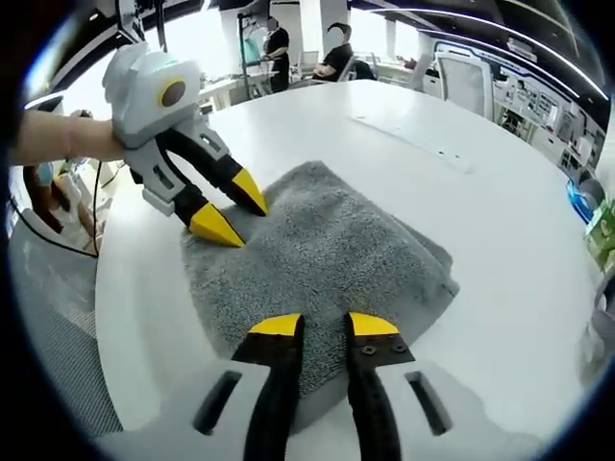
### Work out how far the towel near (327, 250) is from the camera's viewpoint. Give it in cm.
Approx. 14.9 centimetres.

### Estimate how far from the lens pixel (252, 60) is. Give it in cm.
Approx. 130.3 centimetres.

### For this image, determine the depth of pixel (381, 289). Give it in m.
Approx. 0.125 metres.

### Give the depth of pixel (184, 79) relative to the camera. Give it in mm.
Approx. 98 millimetres.

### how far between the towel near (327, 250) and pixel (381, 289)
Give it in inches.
Approx. 1.9 inches.

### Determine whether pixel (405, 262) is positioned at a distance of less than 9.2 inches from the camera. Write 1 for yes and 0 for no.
1

